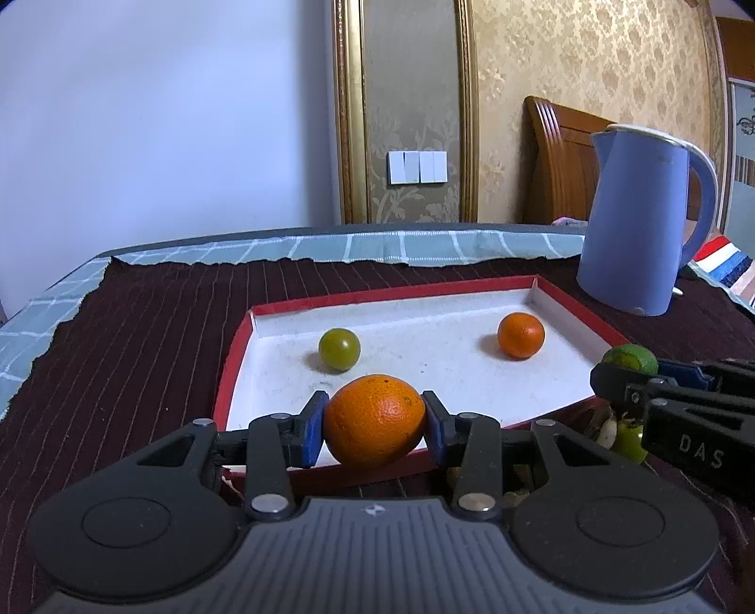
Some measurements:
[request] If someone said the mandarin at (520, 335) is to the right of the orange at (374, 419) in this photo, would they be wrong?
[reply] No
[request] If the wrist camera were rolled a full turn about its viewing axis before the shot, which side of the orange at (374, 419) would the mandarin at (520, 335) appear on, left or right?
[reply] Right
